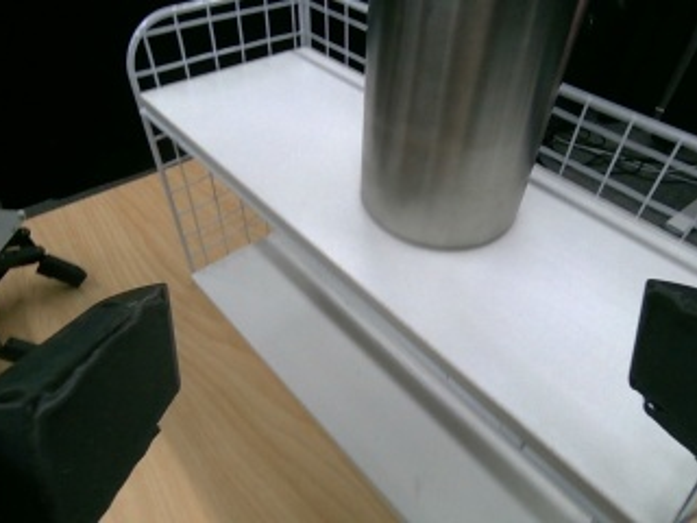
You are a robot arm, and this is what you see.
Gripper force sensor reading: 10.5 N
(1) Which object lies further away from the lens, the white shelf near <262, 120> or the cylinder near <458, 107>? Tell me briefly.
Solution: The white shelf is the more distant one.
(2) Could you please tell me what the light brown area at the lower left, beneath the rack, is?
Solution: It is a surface with a wood-grain finish.
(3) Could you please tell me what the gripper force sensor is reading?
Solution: The gripper force sensor is reading 10.5 N.
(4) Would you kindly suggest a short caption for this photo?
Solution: Metal container on a white rack
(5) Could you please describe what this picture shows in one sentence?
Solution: A metallic cylindrical container stands on the upper level of a white two-level rack with wire grid sides, set on a wooden surface, with dark gripper fingers visible at the left and right edges.
